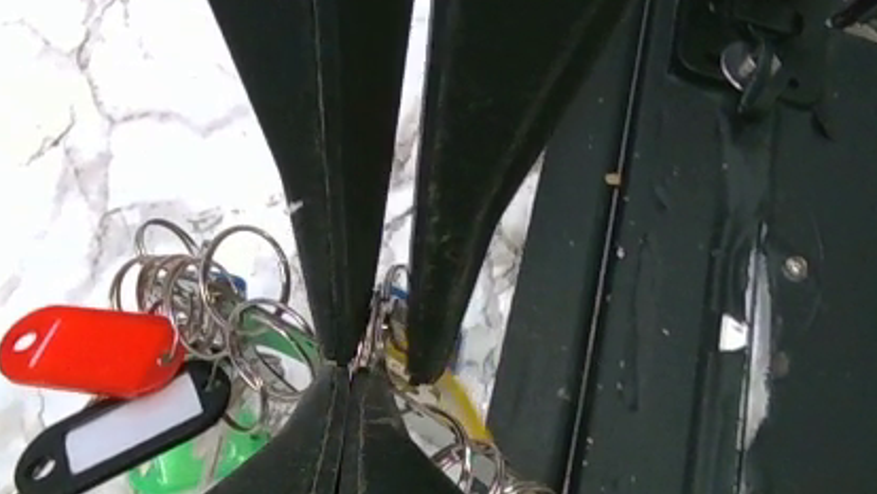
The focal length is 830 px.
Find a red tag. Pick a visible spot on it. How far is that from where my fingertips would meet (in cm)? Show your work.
Where the fingertips would meet: at (353, 388), depth ≈ 14.9 cm
Red tag: at (94, 348), depth ≈ 18.3 cm
Forward = object depth - fingertip depth = 18.3 - 14.9 = 3.4 cm
Right of the fingertips ≈ -5.9 cm
Down from the fingertips ≈ -0.4 cm
Distance = √(forward² + right² + down²) = √(3.4² + (-5.9)² + (-0.4)²) = 6.8 cm
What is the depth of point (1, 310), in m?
0.299
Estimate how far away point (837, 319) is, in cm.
34.3
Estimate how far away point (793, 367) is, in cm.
33.2
